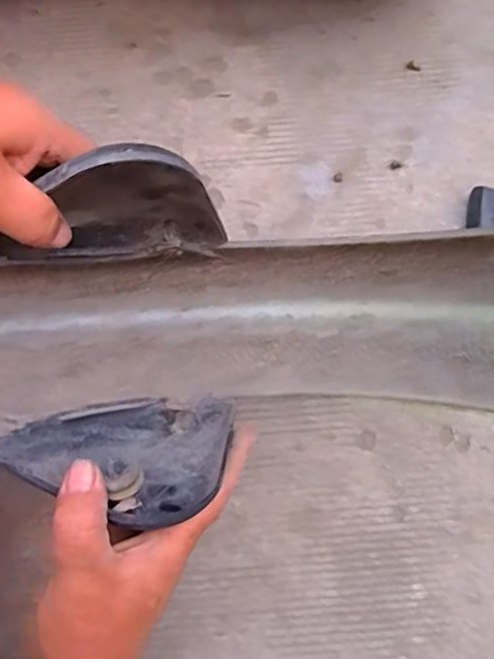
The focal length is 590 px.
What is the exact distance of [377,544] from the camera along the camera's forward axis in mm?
555

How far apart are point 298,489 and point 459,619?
0.617ft

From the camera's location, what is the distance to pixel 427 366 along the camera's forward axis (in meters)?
0.389

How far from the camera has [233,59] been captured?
2.163ft

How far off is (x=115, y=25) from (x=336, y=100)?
0.266 m

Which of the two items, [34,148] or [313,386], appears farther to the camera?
[313,386]

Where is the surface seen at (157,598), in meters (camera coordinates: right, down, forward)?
(-0.044, 0.133, 0.291)

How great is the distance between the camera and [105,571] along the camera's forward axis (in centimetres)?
27.2

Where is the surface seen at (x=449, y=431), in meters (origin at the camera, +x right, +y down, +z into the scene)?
(0.200, 0.101, 0.569)

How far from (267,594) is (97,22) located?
0.637 metres

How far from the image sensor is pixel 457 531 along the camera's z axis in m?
0.551

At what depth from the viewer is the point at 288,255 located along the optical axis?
405 mm

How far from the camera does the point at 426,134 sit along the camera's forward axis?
63.4 centimetres

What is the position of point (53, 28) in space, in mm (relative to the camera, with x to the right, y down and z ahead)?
(-217, -338, 668)

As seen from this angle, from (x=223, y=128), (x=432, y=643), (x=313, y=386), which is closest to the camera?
(x=313, y=386)

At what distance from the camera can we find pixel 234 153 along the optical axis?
0.640 m

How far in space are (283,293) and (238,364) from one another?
0.062 meters

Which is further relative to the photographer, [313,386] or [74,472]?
[313,386]

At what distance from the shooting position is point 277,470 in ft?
1.875

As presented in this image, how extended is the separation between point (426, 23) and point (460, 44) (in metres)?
0.046

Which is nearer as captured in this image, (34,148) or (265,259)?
(34,148)

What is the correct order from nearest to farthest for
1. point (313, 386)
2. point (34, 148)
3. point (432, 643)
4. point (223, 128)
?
point (34, 148) → point (313, 386) → point (432, 643) → point (223, 128)

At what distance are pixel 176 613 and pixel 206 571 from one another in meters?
0.046
